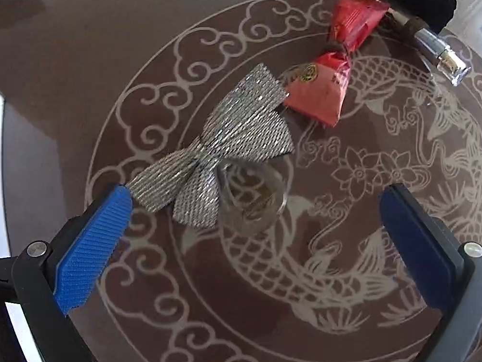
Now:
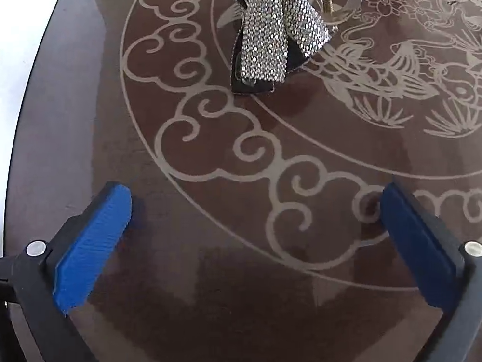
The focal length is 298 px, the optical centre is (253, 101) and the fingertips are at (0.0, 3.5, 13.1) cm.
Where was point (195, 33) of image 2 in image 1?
[161, 263]
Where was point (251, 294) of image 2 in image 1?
out of view
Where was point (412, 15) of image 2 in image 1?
[387, 186]
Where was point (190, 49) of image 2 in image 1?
[161, 281]
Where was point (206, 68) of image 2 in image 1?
[183, 305]
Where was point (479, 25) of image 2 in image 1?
[458, 165]
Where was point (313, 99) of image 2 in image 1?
[280, 323]
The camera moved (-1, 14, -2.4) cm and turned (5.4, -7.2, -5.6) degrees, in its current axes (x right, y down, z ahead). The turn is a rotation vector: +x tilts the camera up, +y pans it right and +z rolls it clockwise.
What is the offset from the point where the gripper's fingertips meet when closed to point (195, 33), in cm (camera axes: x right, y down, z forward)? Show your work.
Match in image 1: (161, 263)
Lens distortion: too large to triangulate
Depth ≈ 16.8 cm
Right of the camera = (x − centre x) × depth ÷ focal length = (195 − 253) × 16.8 ÷ 298 = -3.3 cm
Down from the camera = (y − centre y) × depth ÷ focal length = (33 − 101) × 16.8 ÷ 298 = -3.8 cm
From the fingertips = (right, down, depth) − fingertips = (-3.3, -3.8, 16.8) − (0.0, 3.5, 13.1) = (-3.3, -7.3, 3.7) cm
Would the fingertips close on that exact spot? no
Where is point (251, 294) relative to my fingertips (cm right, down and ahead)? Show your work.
Match in image 1: out of view, so can't triangulate
Depth ≈ 9.5 cm
Right of the camera ≈ -0.1 cm
Down from the camera ≈ 7.3 cm
From the fingertips = (right, down, depth) − fingertips = (-0.1, 7.3, 9.5) − (0.0, 3.5, 13.1) = (-0.1, 3.8, -3.6) cm
Would the fingertips close on that exact spot? no
